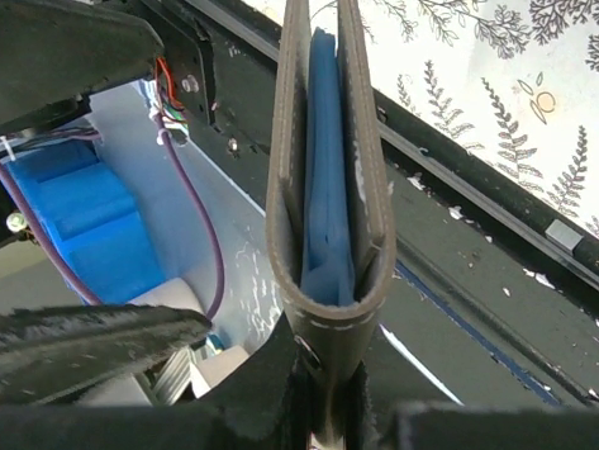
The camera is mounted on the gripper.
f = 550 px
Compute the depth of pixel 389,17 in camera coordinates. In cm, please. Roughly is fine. 24 cm
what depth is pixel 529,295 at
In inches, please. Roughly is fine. 9 in
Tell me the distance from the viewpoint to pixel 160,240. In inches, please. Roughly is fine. 30 in
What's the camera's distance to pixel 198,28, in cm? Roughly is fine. 38 cm
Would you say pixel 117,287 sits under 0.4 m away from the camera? no
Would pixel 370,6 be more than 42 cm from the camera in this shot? no
